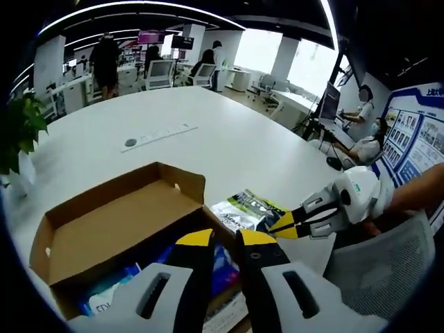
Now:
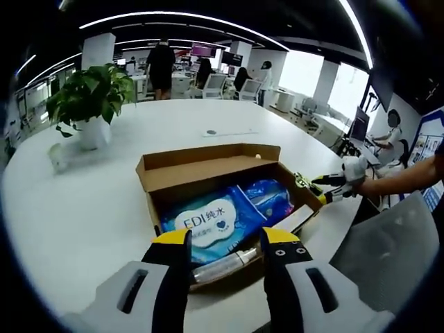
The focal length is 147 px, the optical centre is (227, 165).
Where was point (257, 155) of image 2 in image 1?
[176, 186]
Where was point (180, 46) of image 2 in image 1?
[132, 37]
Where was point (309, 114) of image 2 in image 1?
[268, 90]
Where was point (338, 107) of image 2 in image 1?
[299, 82]
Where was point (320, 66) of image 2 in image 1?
[278, 42]
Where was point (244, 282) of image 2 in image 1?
out of view
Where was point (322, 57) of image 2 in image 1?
[280, 34]
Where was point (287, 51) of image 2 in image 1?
[243, 30]
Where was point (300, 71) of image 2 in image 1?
[256, 49]
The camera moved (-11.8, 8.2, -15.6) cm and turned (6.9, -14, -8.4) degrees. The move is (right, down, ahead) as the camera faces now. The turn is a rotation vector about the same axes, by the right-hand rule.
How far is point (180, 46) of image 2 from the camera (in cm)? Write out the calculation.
In image 1: (132, 37)
Lens distortion: too large to triangulate
Depth ≈ 483.9 cm
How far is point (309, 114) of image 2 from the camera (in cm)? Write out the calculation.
In image 1: (268, 90)
Lens distortion: too large to triangulate
Depth ≈ 388.0 cm
